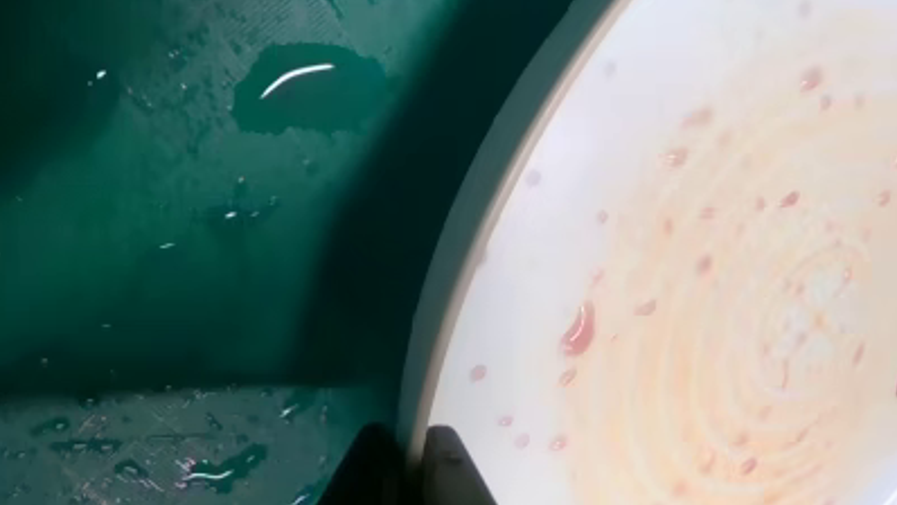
- lateral correction for the plate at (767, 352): Right 6.8 centimeters
- gripper advance to level with the plate: 4.0 centimeters
